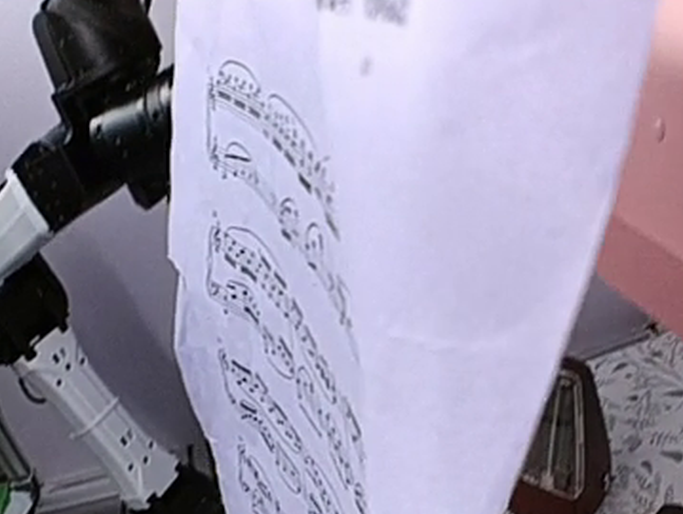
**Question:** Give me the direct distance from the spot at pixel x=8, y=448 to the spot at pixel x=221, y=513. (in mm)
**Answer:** 358 mm

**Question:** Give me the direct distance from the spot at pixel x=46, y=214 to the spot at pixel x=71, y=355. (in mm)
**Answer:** 212 mm

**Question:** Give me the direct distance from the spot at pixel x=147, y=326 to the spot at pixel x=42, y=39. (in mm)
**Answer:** 508 mm

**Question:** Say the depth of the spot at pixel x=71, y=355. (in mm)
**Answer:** 587 mm

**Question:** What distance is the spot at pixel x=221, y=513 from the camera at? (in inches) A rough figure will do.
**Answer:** 26 in

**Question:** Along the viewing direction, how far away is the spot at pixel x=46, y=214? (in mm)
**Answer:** 424 mm

